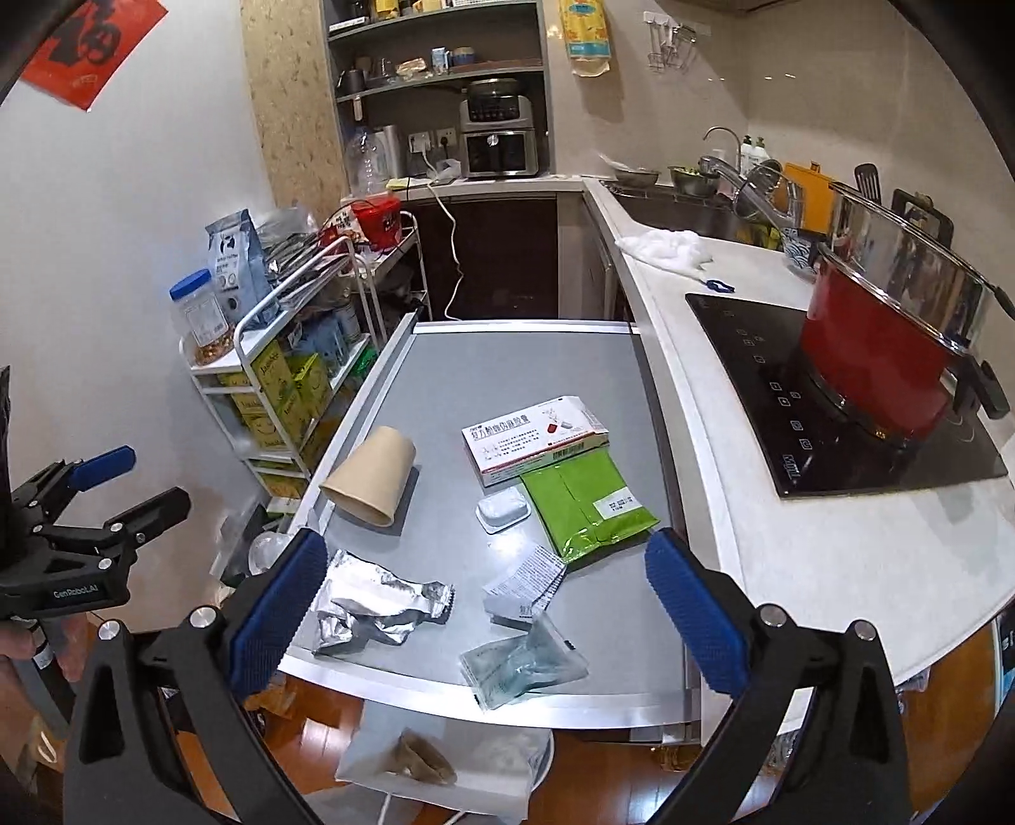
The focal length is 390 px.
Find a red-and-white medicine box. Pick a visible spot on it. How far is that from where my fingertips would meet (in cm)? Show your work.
Where the fingertips would meet: at (492, 535), depth ≈ 12.9 cm
Red-and-white medicine box: at (536, 437), depth ≈ 40.1 cm
Forward = object depth - fingertip depth = 40.1 - 12.9 = 27.2 cm
Right of the fingertips ≈ 4.8 cm
Down from the fingertips ≈ -2.7 cm
Distance = sqrt(forward^2 + right^2 + down^2) = sqrt(27.2^2 + 4.8^2 + (-2.7)^2) = 27.8 cm
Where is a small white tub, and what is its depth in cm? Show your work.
Position in the image: (502, 511)
Edges: (479, 522), (528, 497)
Size in the image = sqrt((528 - 479)^2 + (522 - 497)^2) = 55 px
Physical size ≈ 5.2 cm
Depth = focal length * physical size / size in the image = 390 * 5.2 / 55 = 36.9 cm
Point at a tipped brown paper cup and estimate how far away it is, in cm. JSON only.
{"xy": [372, 476], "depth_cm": 34.9}
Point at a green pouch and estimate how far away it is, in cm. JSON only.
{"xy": [586, 501], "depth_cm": 34.3}
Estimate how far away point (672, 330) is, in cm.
35.2
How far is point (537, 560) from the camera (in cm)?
31.2
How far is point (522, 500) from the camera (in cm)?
35.6
